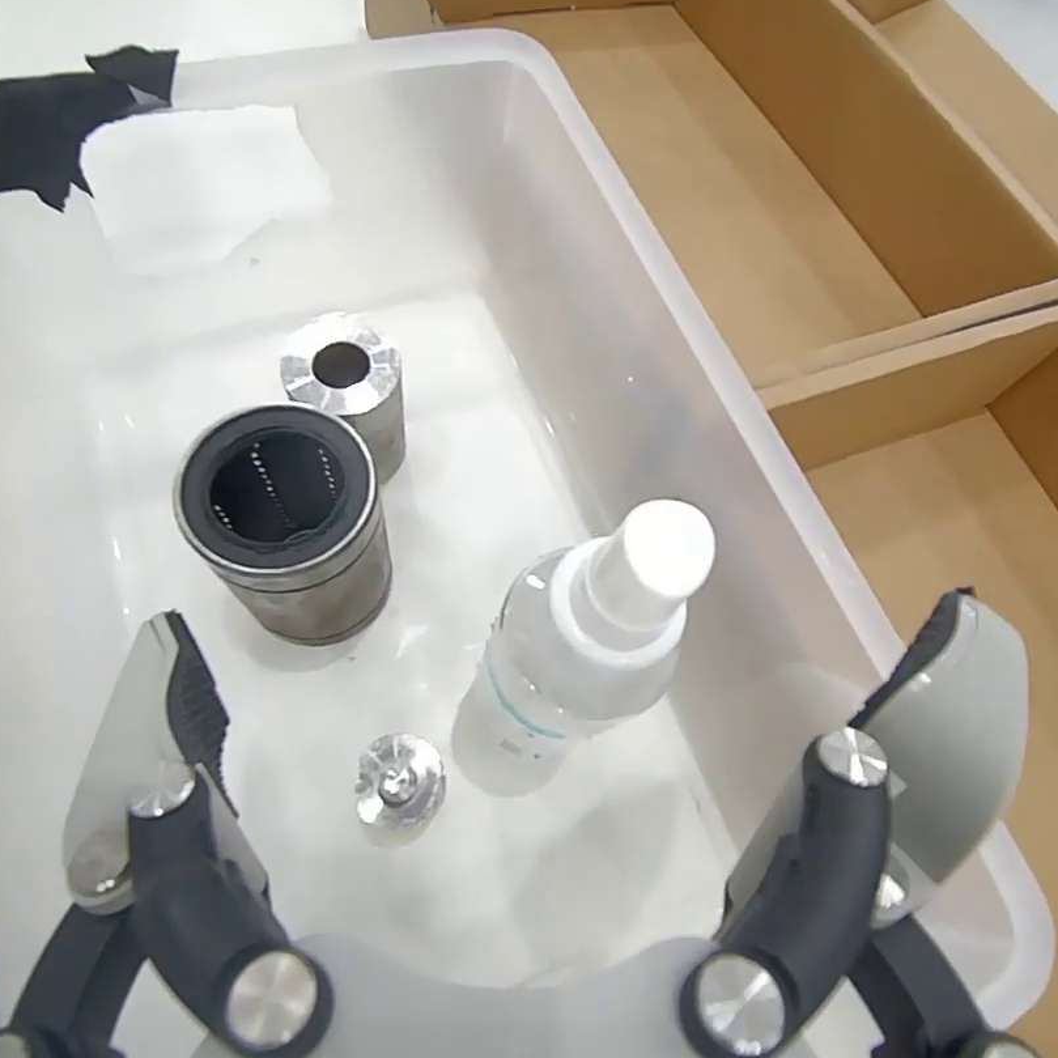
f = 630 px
(1) Give me the range from the camera to the white spray bottle. Tell me briefly.
Solution: 10.9 cm or so.
(2) What is the distance between the white spray bottle at (589, 649) and the white paper at (203, 183), measured point to point? Tell me briefly.
Solution: 19.8 cm or so.
(3) For my lab report, what is the width of the white paper? Tell me briefly.
Solution: 4.7 cm, roughly.
